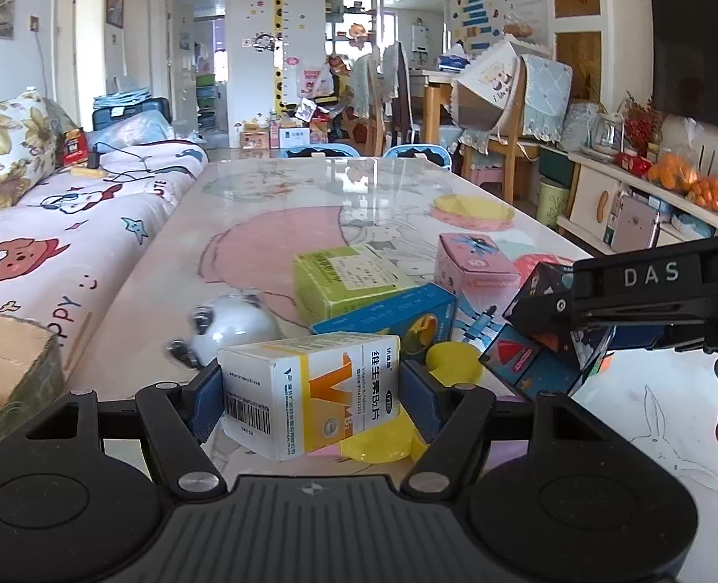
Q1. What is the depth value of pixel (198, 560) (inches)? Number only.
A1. 1.7

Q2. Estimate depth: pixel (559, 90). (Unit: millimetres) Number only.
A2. 1530

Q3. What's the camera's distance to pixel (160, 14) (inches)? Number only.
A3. 107.8

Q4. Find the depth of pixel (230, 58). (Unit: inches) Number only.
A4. 126.1

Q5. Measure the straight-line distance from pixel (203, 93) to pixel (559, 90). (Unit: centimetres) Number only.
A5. 417.0

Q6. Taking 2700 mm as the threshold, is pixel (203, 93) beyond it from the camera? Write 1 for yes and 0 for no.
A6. 1

